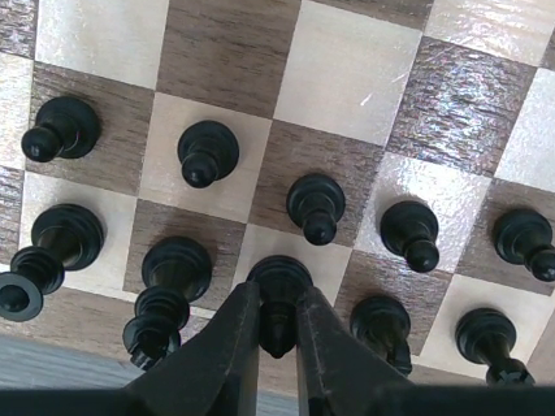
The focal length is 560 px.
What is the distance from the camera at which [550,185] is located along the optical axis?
0.150 m

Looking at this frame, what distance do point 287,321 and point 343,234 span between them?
30mm

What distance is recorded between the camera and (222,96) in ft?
0.472

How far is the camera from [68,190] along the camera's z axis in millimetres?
154

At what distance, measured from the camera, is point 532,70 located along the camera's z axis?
0.460 feet

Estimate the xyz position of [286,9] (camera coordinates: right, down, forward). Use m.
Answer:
(0.002, -0.047, 0.136)

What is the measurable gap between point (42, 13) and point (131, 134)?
3.5 cm

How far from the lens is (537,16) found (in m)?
0.136

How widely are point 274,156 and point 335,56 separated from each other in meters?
0.030

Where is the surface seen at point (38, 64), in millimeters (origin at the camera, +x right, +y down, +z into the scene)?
(-59, -36, 142)

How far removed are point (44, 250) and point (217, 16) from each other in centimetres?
6.9

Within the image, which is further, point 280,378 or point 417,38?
point 280,378

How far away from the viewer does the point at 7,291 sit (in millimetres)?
122

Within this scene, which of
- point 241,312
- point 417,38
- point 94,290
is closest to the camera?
point 241,312

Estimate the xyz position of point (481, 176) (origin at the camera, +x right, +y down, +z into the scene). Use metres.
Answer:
(0.055, -0.008, 0.150)

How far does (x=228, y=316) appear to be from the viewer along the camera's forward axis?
11.5 centimetres

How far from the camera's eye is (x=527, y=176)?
150 millimetres

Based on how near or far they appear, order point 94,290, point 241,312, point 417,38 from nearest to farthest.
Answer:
point 241,312
point 417,38
point 94,290

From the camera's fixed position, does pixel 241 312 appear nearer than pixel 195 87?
Yes

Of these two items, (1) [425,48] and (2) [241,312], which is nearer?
(2) [241,312]

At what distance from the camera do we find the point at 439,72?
141 mm

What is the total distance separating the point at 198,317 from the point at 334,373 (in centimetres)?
8.9

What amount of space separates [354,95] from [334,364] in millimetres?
77
